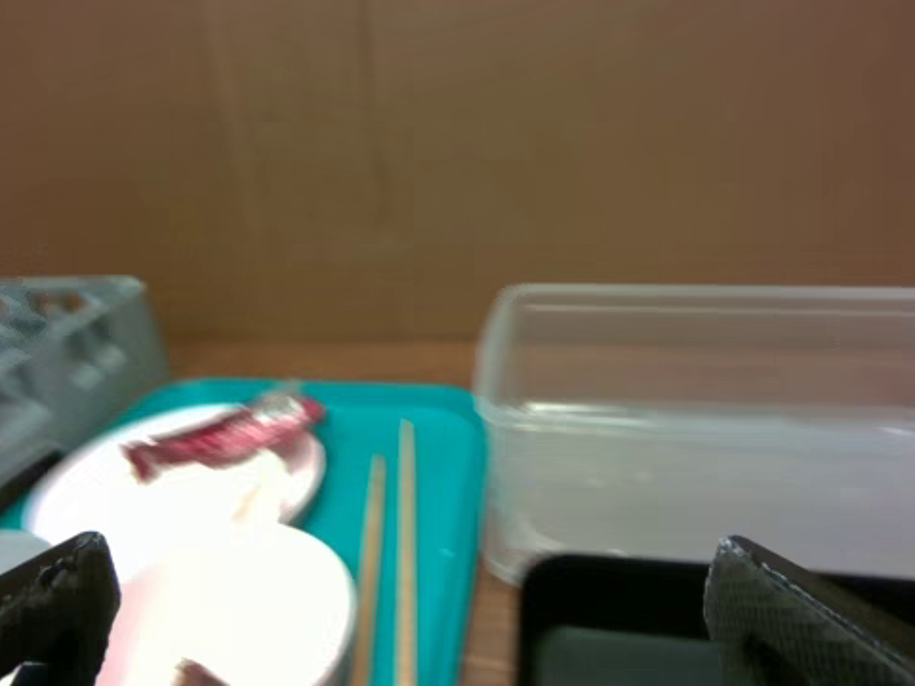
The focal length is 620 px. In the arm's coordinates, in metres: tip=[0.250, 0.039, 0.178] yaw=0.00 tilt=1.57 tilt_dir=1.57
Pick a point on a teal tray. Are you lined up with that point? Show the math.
Teal tray: at (368, 406)
Spot straight below the gripper: below the image
Error right in the image ≈ -0.048 m
Error up in the image ≈ 0.377 m
Image right, in the arm's axes = (cos(yaw), sin(yaw)) = (cos(0.00), sin(0.00)) = (1.000, 0.000)
Image up, in the arm's axes = (-sin(yaw), cos(yaw)) = (0.000, 1.000)
Move = error right × image right + error up × image up = -0.048 × (1.000, 0.000) + 0.377 × (0.000, 1.000) = (-0.048, 0.377) m
Target = tip + move = (0.250, 0.039) + (-0.048, 0.377) = (0.202, 0.416) m
Distance to move = √((-0.048)² + 0.377²) = 0.380 m
Lined up (within 0.02 m)? 0.380 ≥ 0.02, so no
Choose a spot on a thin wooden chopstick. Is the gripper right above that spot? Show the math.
Thin wooden chopstick: at (372, 517)
Spot straight below the gripper: below the image
Error right in the image ≈ -0.037 m
Error up in the image ≈ 0.237 m
Image right, in the arm's axes = (cos(yaw), sin(yaw)) = (cos(0.00), sin(0.00)) = (1.000, 0.000)
Image up, in the arm's axes = (-sin(yaw), cos(yaw)) = (0.000, 1.000)
Move = error right × image right + error up × image up = -0.037 × (1.000, 0.000) + 0.237 × (0.000, 1.000) = (-0.037, 0.237) m
Target = tip + move = (0.250, 0.039) + (-0.037, 0.237) = (0.213, 0.276) m
Distance to move = √((-0.037)² + 0.237²) = 0.240 m
Lined up (within 0.02 m)? 0.240 ≥ 0.02, so no
